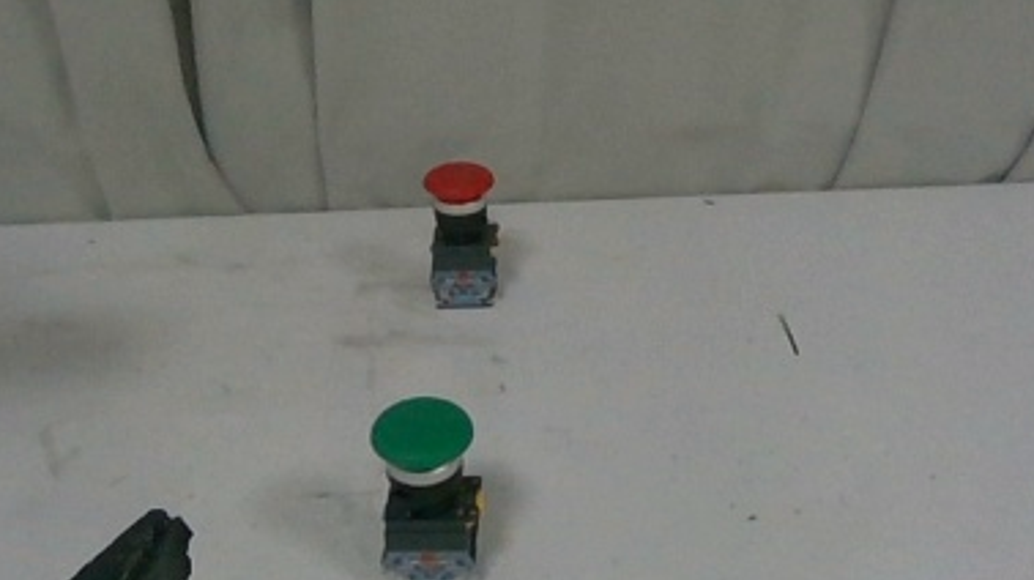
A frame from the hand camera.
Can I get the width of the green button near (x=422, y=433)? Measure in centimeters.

about 3.6 centimeters

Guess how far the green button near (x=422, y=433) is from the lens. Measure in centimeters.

about 40.3 centimeters

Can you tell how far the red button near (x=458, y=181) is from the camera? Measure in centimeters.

about 58.4 centimeters

